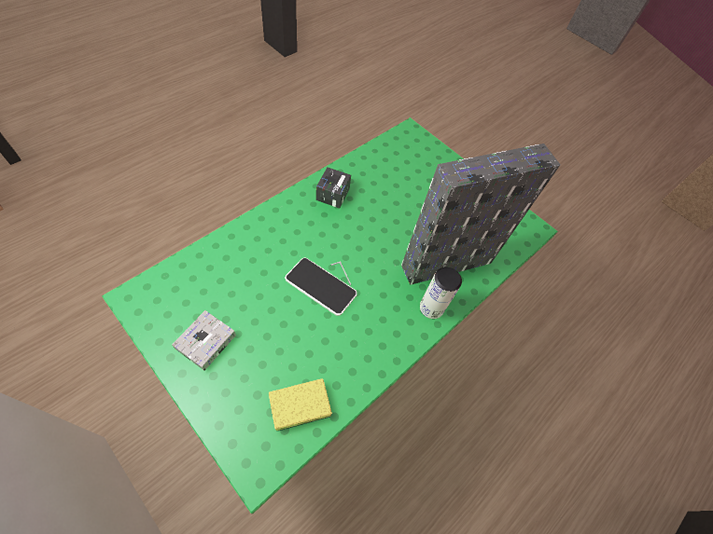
**distance camera the spot at (439,431)
(Unit: centimetres) Number only.**
142.5

**distance camera the spot at (463,254)
(Unit: centimetres) Number only.**
90.6

**distance camera the phone at (321,286)
(Unit: centimetres) Number only.**
91.5

**distance camera the spot at (413,281)
(Unit: centimetres) Number only.**
93.9

**distance camera the sponge at (300,404)
(Unit: centimetres) Number only.**
76.6

**distance camera the box at (333,187)
(Unit: centimetres) Number only.**
100.7

**Farther one, the spot at (420,249) or the spot at (227,63)?**
spot at (227,63)

